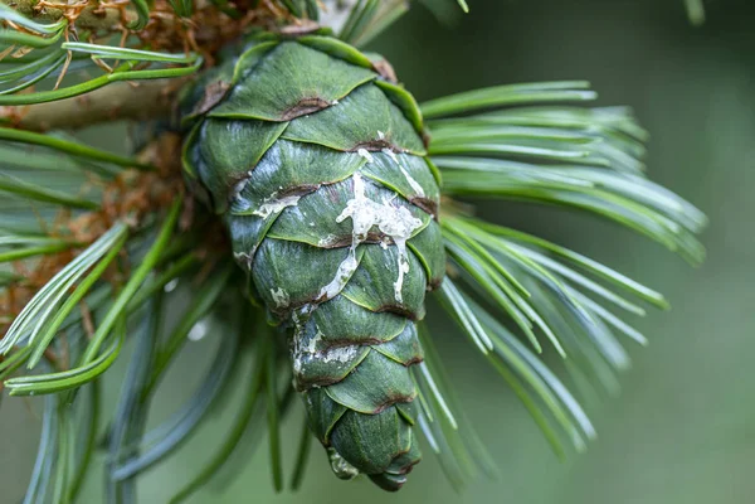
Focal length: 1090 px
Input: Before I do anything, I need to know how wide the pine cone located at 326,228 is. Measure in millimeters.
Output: Roughly 32 mm.
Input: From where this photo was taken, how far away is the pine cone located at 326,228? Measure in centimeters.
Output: Roughly 16.6 cm.
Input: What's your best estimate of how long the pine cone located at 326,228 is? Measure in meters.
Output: Roughly 0.072 m.
